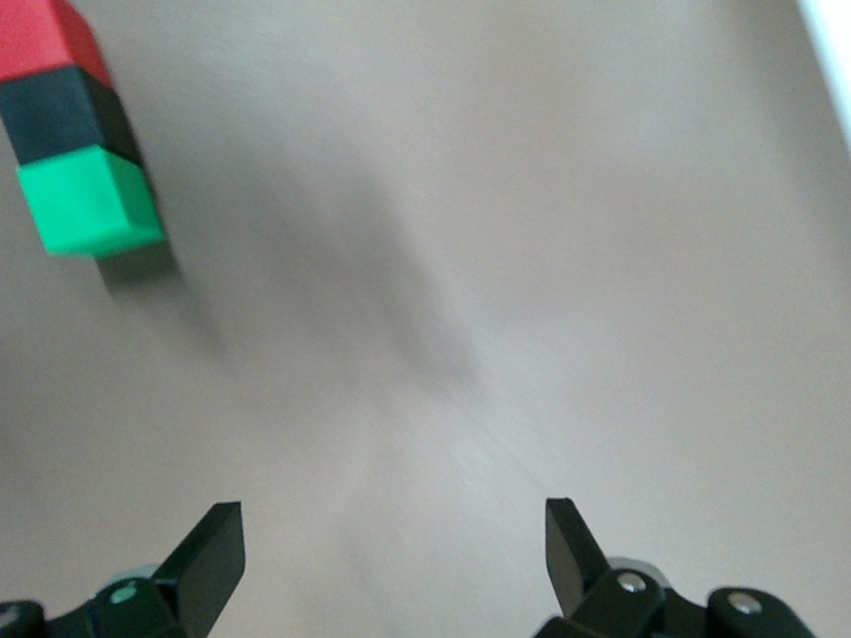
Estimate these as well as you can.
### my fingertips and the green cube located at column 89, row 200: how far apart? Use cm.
17.8

